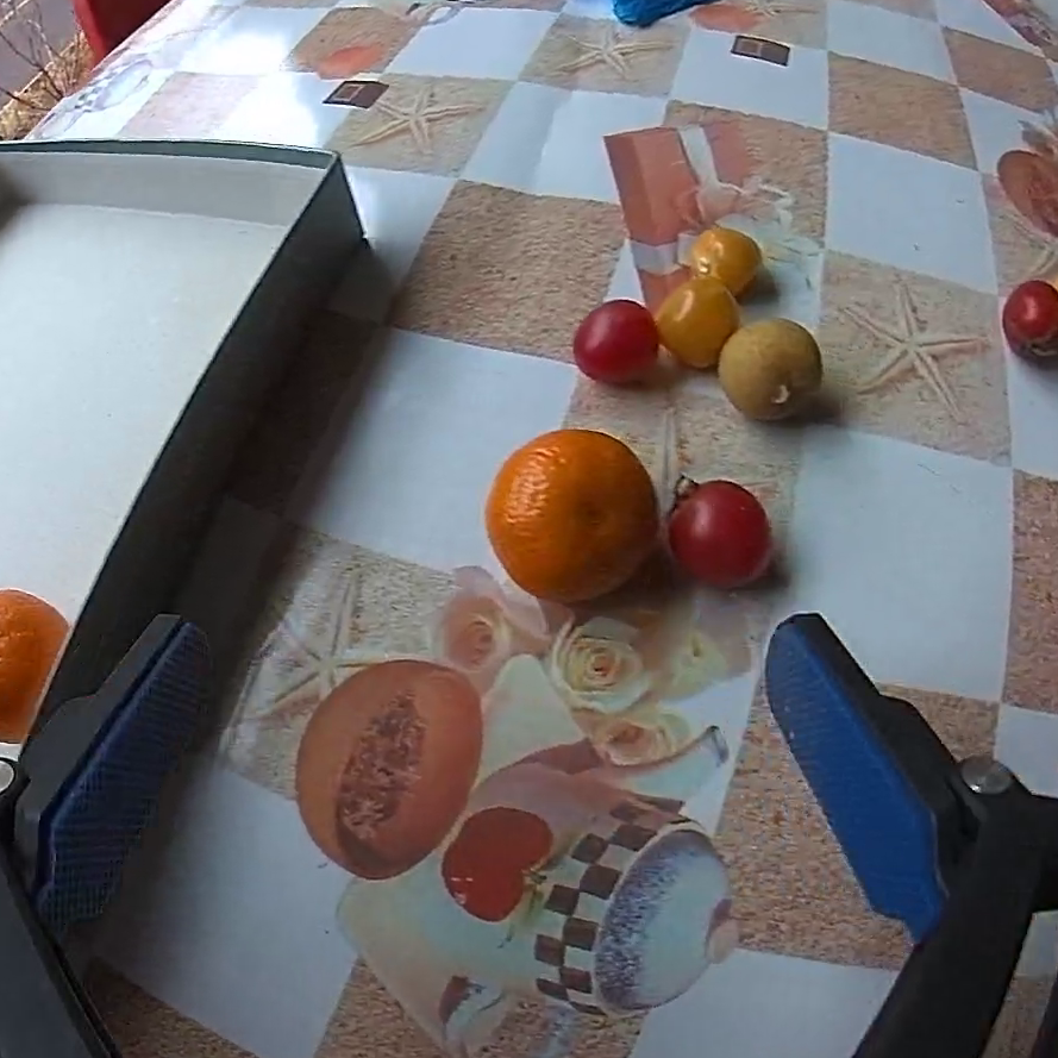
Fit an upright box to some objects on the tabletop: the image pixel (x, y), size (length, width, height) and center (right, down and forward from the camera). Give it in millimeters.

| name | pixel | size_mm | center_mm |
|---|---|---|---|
| red cherry tomato | [719, 533] | [22, 20, 19] | [43, 4, 165] |
| red cherry tomato | [618, 342] | [21, 16, 19] | [23, -46, 187] |

